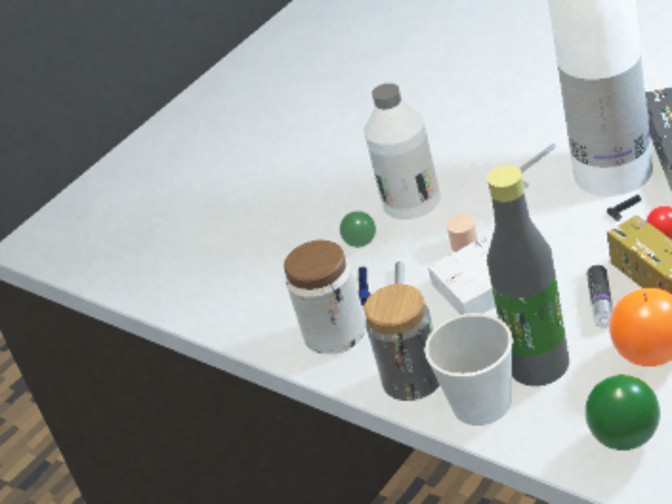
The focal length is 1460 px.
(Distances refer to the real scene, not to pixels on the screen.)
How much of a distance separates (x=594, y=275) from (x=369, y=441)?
1.108 meters

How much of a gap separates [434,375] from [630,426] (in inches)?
8.31

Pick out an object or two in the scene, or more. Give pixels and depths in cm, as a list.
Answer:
- ball (667, 222): 145.2 cm
- bottle (525, 283): 128.7 cm
- cup (466, 354): 137.0 cm

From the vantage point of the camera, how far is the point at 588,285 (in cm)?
143.7

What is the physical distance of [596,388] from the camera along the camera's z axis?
4.169 feet

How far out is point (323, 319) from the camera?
1427mm

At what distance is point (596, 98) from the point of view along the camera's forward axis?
147.4 cm

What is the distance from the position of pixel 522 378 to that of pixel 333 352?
19.8cm

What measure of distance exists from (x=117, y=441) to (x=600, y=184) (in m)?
0.791

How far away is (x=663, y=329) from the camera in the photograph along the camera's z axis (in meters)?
1.310

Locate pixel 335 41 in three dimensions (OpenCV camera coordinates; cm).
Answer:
(-0.1, -27.8, 191.9)

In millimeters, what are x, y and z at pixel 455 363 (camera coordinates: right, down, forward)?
(112, 105, 1369)

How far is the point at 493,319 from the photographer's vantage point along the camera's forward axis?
52.68 inches

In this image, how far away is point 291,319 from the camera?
1.519 metres

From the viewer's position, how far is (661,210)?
1459 millimetres
